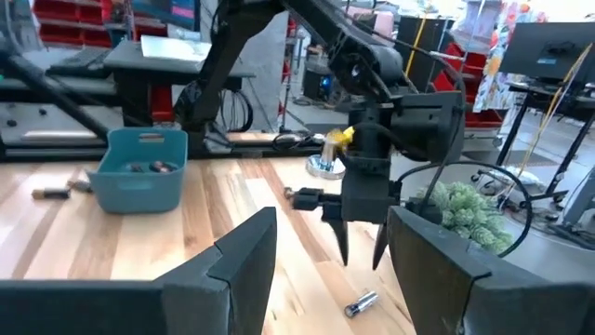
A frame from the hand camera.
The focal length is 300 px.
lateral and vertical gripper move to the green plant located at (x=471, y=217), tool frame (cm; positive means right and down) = [21, 14]
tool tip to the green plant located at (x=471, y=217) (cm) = 35
